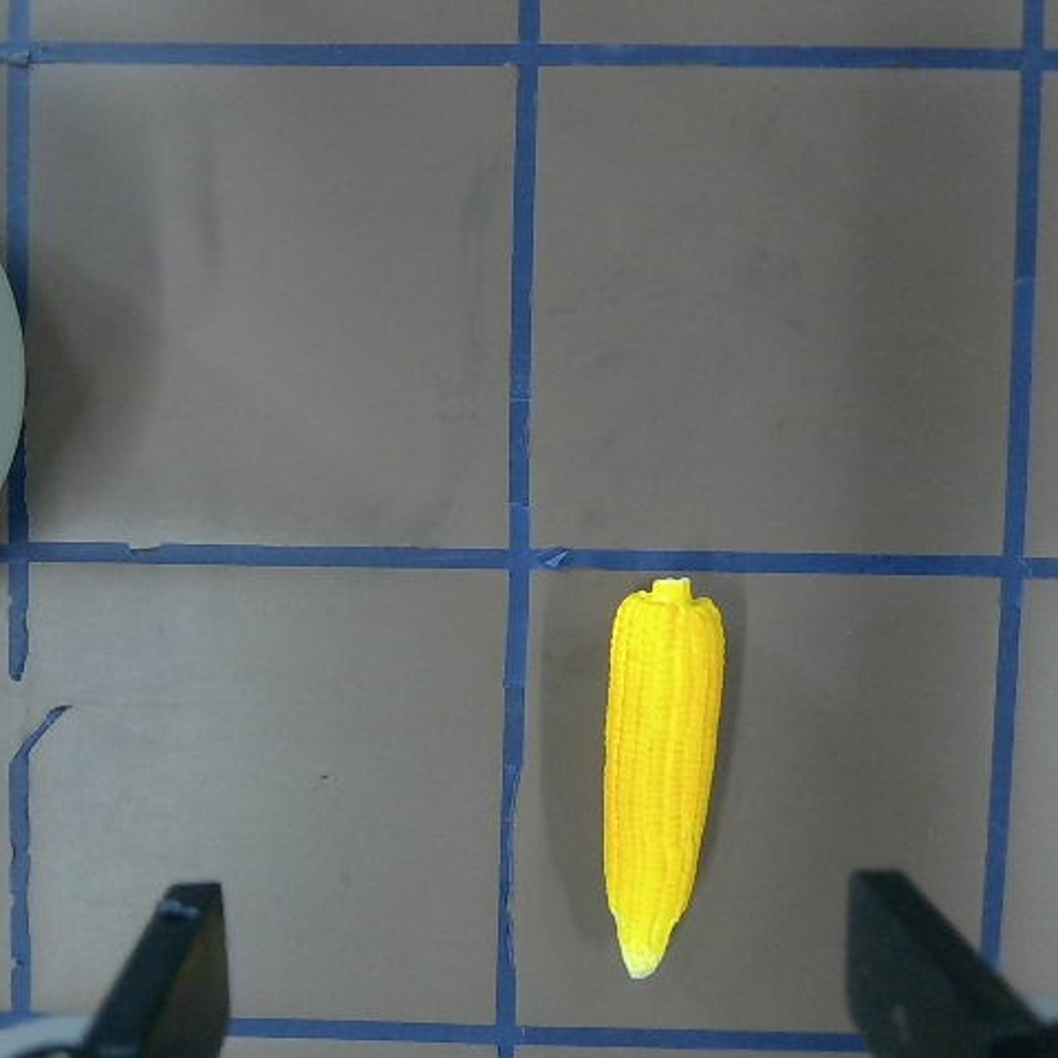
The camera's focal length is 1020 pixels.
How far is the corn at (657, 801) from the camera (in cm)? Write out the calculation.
Actual size ≈ 18.7 cm
Opposite edges: (646, 976), (672, 580)
Size in pixels = √((672 − 646)² + (976 − 580)²) = 397 px
Depth = focal length × actual size / size in pixels = 1020 × 18.7 / 397 = 48.0 cm
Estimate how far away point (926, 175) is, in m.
0.479
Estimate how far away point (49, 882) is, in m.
0.510
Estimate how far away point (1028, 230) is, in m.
0.480
